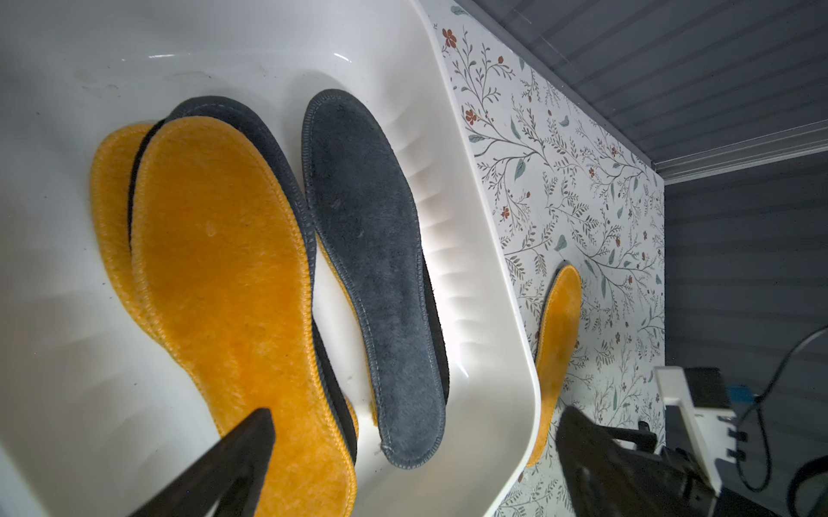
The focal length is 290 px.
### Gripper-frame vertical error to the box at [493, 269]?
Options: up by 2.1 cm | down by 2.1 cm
down by 2.1 cm

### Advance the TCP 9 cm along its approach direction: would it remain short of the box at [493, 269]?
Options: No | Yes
Yes

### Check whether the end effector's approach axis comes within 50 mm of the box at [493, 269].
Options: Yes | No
No

